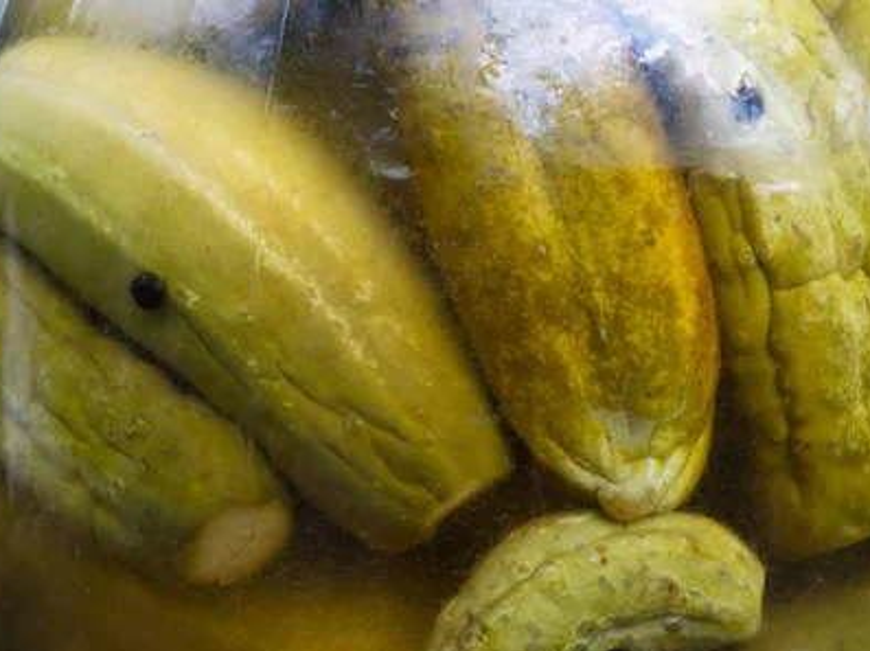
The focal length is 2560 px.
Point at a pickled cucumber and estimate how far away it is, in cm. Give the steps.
Location: (242, 275)
Endpoints: (1, 55), (483, 489)
Span in pixels = √((483 − 1)² + (489 − 55)²) = 649 px
Actual span ≈ 9.5 cm
Distance from the camera = focal length × actual span ÷ span in pixels = 2560 × 9.5 ÷ 649 = 37.5 cm
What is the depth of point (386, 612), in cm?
37.5
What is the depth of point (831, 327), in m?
0.377
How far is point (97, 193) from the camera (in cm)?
38.9
